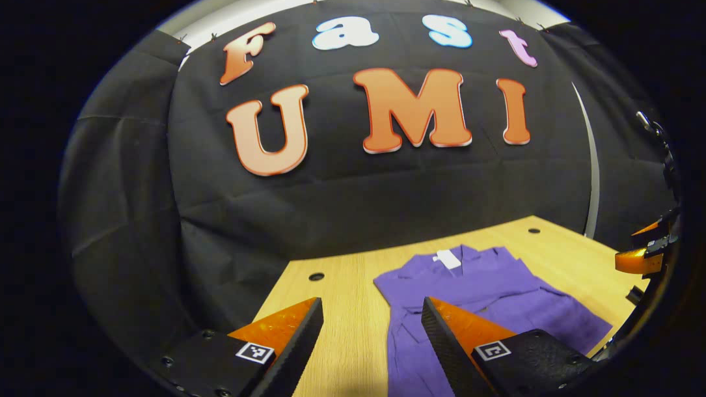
Now determine: the surface at <493, 204> or the spot located at <342, 297>, which is farther from the camera? -> Between the surface at <493, 204> and the spot located at <342, 297>, the greater distance from the camera belongs to the surface at <493, 204>.
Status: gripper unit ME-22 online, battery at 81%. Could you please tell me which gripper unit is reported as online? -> The gripper unit reported as online is ME-22.
Which of the surface at <375, 291> and the surface at <278, 135> is at the greater distance from the camera? -> Comparing the surface at <375, 291> with the surface at <278, 135>, the object at greater depth is the surface at <278, 135>.
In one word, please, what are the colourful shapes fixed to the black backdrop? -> Letters
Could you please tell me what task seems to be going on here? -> The gripper seems to be about to handle or fold a garment laid out on a table.
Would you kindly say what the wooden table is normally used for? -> A table is normally used as a flat surface for placing or working on things.
